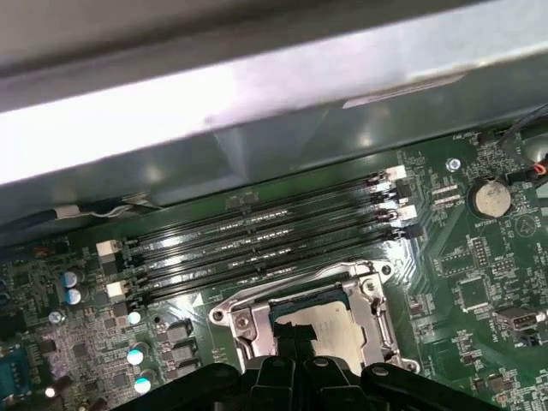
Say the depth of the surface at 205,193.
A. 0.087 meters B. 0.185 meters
B
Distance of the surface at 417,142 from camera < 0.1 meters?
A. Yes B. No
B
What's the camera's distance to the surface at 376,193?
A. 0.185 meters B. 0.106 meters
A
